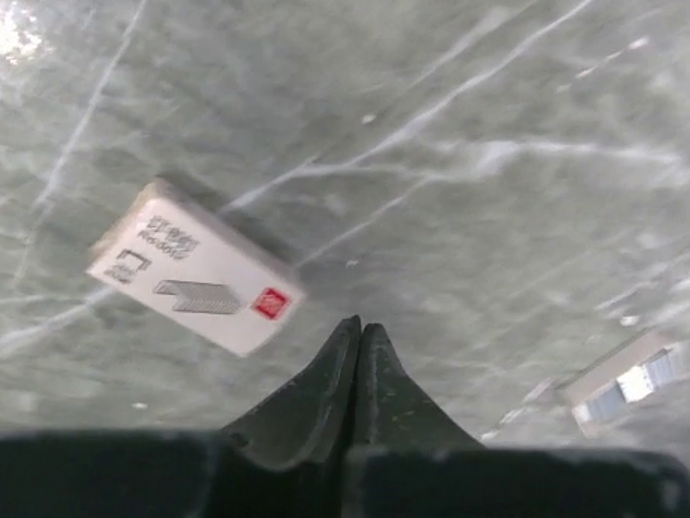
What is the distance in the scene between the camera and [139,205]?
0.17 meters

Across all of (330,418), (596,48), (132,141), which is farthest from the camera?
(596,48)

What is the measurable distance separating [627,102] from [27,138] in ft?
0.61

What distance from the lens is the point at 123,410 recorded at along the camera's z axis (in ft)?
0.68

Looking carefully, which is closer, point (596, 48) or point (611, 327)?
point (596, 48)

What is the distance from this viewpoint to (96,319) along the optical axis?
0.613 feet

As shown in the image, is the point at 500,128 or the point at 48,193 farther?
the point at 500,128

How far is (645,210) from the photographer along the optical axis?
0.23 m

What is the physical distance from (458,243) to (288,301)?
6.6 cm

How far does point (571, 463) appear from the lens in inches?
1.24

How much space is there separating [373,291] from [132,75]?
10.4cm

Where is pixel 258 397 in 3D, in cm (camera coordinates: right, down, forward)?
(-3.2, 5.2, 22.2)

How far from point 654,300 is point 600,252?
0.05 m

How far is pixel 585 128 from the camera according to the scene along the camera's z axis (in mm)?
199

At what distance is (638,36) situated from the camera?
0.609ft

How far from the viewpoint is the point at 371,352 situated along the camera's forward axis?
11.6 cm

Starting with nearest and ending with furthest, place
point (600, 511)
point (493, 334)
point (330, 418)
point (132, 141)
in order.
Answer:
point (600, 511), point (330, 418), point (132, 141), point (493, 334)

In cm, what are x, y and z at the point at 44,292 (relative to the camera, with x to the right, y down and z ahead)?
(-8.8, 1.0, 17.8)

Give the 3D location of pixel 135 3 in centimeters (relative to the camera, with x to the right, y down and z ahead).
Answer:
(-5.0, -6.2, 14.5)

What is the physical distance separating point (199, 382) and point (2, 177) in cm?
9.2

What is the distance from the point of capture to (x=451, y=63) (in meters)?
0.17

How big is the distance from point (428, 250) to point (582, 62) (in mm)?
81
